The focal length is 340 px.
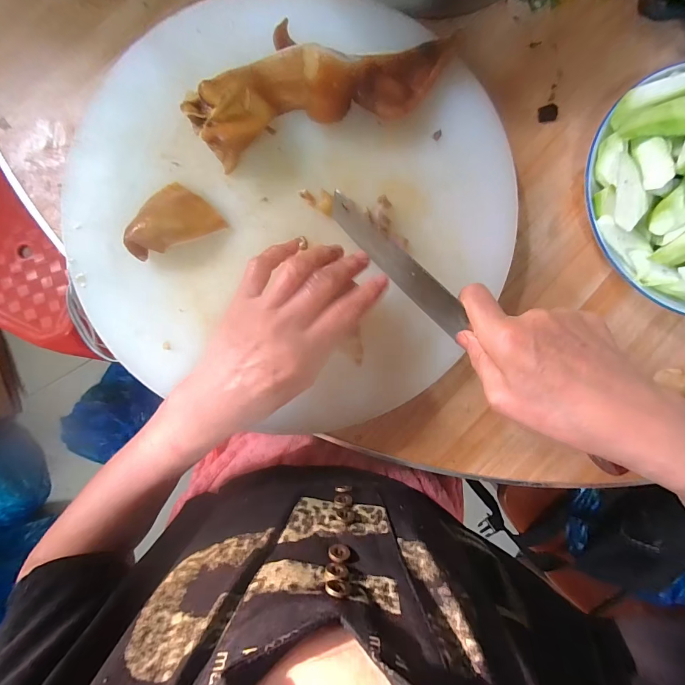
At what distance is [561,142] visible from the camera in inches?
14.07

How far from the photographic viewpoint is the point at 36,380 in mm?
1083

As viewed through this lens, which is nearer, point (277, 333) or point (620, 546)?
point (277, 333)

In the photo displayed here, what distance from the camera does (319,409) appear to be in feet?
1.020

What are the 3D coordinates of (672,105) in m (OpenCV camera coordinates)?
(0.284, -0.204, 0.297)

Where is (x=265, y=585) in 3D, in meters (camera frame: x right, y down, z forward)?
(-0.046, 0.146, 0.208)

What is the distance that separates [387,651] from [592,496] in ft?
2.009

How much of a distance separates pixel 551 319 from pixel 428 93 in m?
0.243

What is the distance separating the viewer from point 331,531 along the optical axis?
0.819 ft

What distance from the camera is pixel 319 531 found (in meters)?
0.250

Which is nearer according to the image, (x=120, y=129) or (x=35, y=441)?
(x=120, y=129)

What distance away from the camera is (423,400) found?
1.141ft

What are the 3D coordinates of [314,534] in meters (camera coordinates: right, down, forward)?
(-0.020, 0.138, 0.248)

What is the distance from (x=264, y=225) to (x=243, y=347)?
14.4cm

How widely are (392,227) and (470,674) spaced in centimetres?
31.3

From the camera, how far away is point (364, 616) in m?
0.191

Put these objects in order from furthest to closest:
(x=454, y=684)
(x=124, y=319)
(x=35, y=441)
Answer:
(x=35, y=441) > (x=124, y=319) > (x=454, y=684)

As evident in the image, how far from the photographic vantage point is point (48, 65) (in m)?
0.353

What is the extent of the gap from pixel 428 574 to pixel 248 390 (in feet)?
0.563

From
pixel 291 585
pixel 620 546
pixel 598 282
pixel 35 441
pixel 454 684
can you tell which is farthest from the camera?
pixel 35 441

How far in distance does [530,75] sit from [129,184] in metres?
0.415

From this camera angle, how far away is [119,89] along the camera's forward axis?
321mm
